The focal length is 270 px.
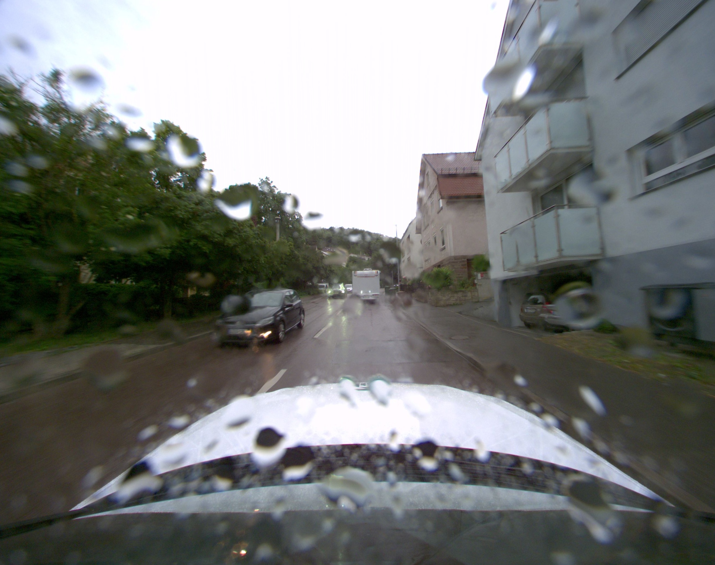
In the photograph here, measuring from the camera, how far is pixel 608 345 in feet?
16.8

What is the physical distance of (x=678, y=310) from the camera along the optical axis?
4.39 m

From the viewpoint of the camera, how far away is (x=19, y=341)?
26.4 ft

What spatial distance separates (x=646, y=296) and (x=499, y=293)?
7.17 m

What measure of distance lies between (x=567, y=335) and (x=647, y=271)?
1988mm

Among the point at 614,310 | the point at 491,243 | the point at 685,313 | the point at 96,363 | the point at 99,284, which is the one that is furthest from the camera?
the point at 491,243

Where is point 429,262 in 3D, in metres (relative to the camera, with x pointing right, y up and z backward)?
(6.13, 1.63, -24.44)

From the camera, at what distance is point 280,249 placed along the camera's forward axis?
17.5 m

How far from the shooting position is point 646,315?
483 centimetres

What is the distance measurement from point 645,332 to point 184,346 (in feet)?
33.1

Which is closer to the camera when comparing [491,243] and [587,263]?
[587,263]

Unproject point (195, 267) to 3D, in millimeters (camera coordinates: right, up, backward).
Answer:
(-7302, 576, -11712)

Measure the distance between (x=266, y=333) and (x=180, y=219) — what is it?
544 centimetres

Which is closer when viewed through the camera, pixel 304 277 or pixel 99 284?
pixel 99 284

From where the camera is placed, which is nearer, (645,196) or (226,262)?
(645,196)

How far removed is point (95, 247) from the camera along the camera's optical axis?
8.47 metres

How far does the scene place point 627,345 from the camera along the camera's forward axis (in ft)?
16.5

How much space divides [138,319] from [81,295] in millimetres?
3449

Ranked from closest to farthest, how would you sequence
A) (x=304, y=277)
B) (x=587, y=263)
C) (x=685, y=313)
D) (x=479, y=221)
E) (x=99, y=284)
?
(x=685, y=313) → (x=587, y=263) → (x=99, y=284) → (x=479, y=221) → (x=304, y=277)

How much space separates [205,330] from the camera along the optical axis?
873 centimetres

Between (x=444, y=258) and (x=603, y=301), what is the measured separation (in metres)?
13.2

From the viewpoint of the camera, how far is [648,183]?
5828 millimetres

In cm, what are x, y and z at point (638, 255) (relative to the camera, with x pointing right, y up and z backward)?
(594, 55, -576)
